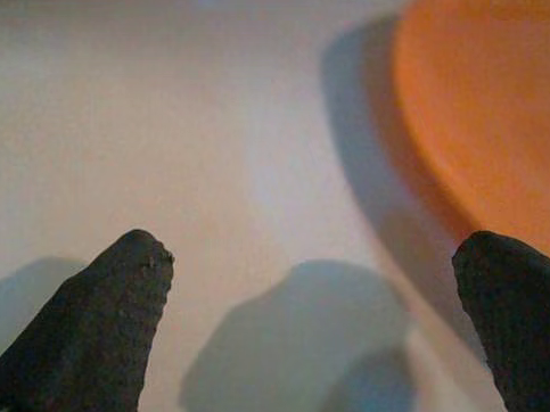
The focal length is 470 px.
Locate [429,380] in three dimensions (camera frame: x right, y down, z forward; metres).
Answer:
(0.038, 0.043, 0.113)

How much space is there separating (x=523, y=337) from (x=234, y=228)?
0.282ft

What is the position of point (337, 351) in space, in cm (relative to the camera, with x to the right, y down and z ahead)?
(1.6, 3.8, 11.8)

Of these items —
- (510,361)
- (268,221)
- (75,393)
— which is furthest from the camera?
(268,221)

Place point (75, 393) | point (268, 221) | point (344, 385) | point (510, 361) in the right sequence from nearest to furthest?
point (75, 393) → point (510, 361) → point (344, 385) → point (268, 221)

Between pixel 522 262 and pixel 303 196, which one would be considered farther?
pixel 303 196

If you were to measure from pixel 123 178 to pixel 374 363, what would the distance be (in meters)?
0.098

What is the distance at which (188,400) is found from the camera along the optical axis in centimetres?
10.8

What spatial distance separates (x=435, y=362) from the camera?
0.116 m

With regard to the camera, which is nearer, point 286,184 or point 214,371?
point 214,371

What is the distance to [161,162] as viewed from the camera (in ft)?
0.523

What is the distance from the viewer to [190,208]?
14.6 cm

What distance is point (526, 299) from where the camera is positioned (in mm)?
77

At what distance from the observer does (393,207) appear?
0.484 ft

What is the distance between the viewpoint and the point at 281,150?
6.53 inches

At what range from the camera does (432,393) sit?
4.37 inches

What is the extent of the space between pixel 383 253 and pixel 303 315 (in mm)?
32

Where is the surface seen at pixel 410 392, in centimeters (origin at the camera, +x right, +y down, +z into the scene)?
(3.3, 4.6, 11.1)

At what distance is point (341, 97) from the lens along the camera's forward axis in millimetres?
187

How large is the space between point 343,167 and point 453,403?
0.081 metres

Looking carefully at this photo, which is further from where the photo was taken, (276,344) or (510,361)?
(276,344)

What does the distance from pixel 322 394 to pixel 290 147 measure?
0.088m

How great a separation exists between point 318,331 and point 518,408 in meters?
0.053
